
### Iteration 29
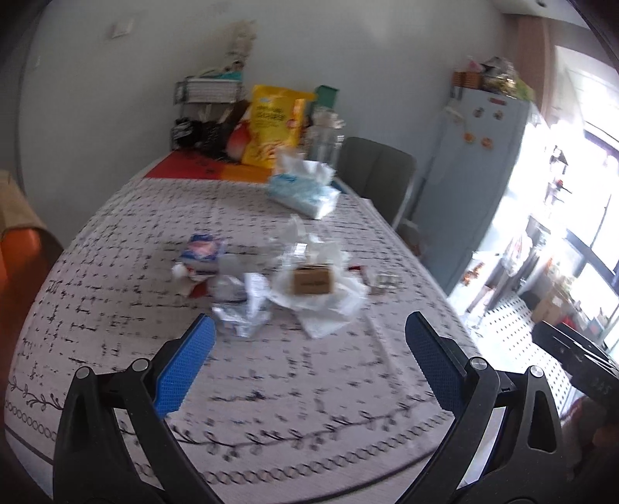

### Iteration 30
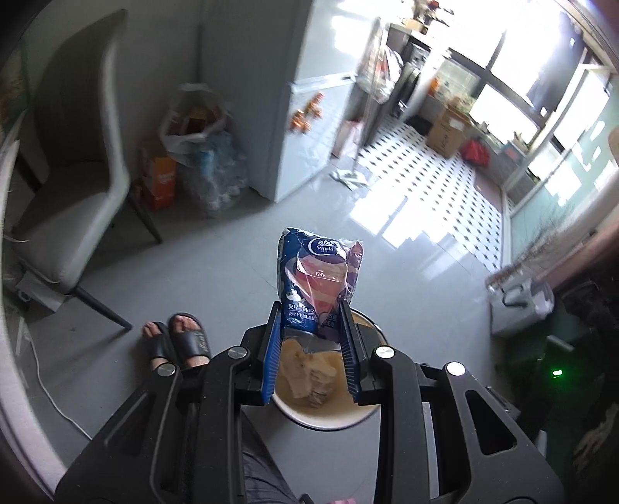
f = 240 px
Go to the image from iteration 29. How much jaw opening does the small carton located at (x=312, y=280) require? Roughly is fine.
~2 inches
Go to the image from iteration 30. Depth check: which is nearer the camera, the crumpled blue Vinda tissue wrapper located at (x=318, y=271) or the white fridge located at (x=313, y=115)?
the crumpled blue Vinda tissue wrapper
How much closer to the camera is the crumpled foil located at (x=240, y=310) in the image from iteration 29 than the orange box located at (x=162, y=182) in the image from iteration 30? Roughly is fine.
25 inches
